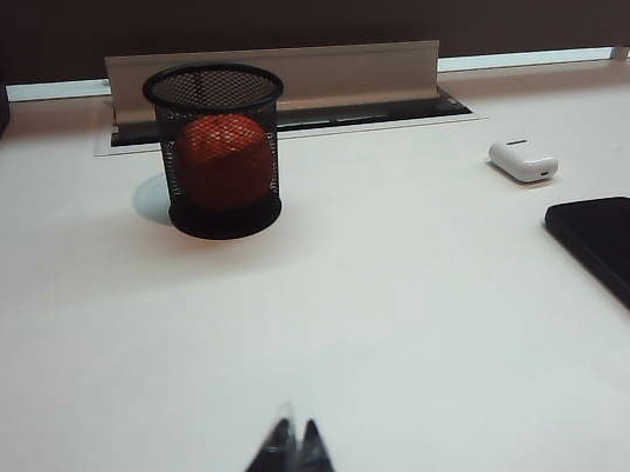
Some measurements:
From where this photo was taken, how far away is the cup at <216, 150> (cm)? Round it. 35 cm
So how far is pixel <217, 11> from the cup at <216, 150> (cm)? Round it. 29 cm
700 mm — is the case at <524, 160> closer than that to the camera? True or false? true
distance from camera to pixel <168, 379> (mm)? 277 mm
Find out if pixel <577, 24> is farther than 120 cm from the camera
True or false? false
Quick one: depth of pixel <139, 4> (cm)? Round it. 55 cm
